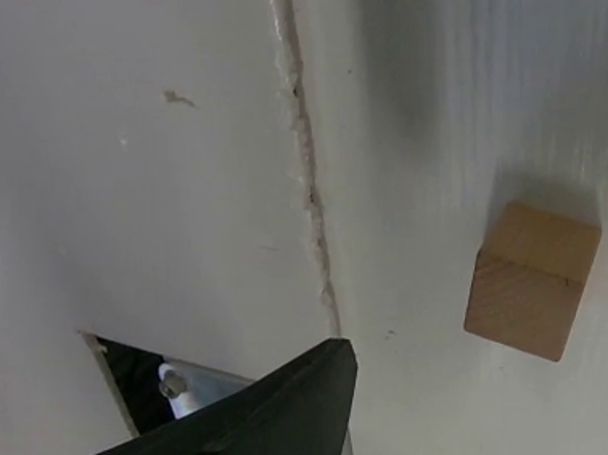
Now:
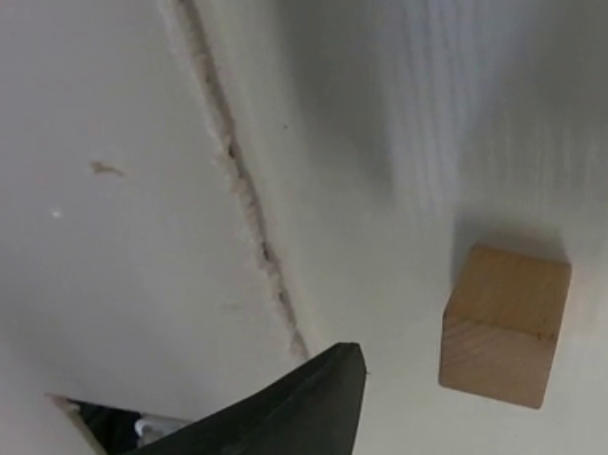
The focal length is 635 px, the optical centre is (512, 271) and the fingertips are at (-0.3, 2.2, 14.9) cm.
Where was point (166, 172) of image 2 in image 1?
[233, 105]
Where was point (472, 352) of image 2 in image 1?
[500, 295]
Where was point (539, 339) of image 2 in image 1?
[567, 285]
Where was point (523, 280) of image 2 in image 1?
[555, 232]
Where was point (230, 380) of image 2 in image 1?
[258, 327]
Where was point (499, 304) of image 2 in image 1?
[531, 249]
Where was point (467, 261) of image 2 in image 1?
[502, 215]
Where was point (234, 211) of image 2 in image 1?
[289, 148]
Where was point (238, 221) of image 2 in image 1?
[292, 159]
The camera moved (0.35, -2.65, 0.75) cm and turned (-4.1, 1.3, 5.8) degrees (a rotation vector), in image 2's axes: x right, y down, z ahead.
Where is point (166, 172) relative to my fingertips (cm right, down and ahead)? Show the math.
Match in image 1: (233, 105)
Lens distortion: small
With the camera's turn undone = (233, 105) rotated by (4.1, -1.3, -5.8) degrees = (192, 84)
Parallax in y = 84 - 172 = -88 px
Pixels from centre = 84 - 271 = -187 px
Depth = (focal length × move down - pixels from centre × move ahead) / parallax = (635 × (-2.65) - (-187) × 0.75) / (-88) = (-1682.75 - (-140.25)) / (-88) = -1542.5 / (-88) = 17.5 cm
Right of the camera = (x - centre x) × depth / focal length = (166 - 512) × 17.5 / 635 = -9.5 cm
Down from the camera = (y - centre y) × depth / focal length = (172 - 271) × 17.5 / 635 = -2.7 cm
Offset = (right, down, depth) - fingertips = (-9.5, -2.7, 17.5) - (-0.3, 2.2, 14.9) = (-9.2, -4.9, 2.6) cm
Is that point where the fingertips would close? no
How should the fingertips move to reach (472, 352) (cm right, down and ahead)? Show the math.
Match in image 1: (500, 295)
Lens distortion: small
With the camera's turn undone = (500, 295) rotated by (4.1, -1.3, -5.8) degrees = (486, 251)
Parallax in y = 251 - 352 = -101 px
Pixels from centre = 251 - 271 = -20 px
Depth = (focal length × move down - pixels from centre × move ahead) / parallax = (635 × (-2.65) - (-20) × 0.75) / (-101) = (-1682.75 - (-15)) / (-101) = -1667.75 / (-101) = 16.5 cm
Right of the camera = (x - centre x) × depth / focal length = (472 - 512) × 16.5 / 635 = -1.0 cm
Down from the camera = (y - centre y) × depth / focal length = (352 - 271) × 16.5 / 635 = 2.1 cm
Offset = (right, down, depth) - fingertips = (-1.0, 2.1, 16.5) - (-0.3, 2.2, 14.9) = (-0.7, -0.1, 1.6) cm
Is that point where the fingertips would close? maybe
